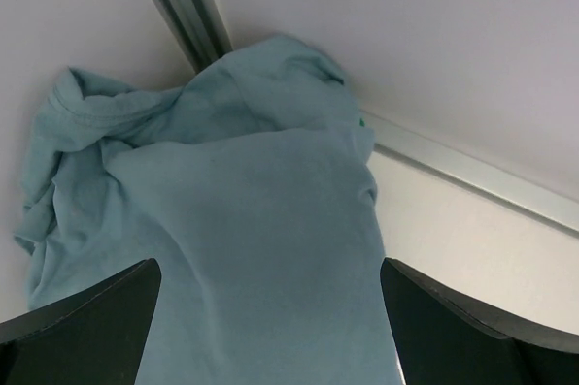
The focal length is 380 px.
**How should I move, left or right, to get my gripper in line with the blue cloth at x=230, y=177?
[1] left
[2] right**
[1] left

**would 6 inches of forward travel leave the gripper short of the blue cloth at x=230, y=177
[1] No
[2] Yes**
[1] No

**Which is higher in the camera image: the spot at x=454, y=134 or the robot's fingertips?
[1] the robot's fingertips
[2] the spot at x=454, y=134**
[2] the spot at x=454, y=134

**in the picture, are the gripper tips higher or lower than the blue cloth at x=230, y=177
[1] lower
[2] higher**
[1] lower

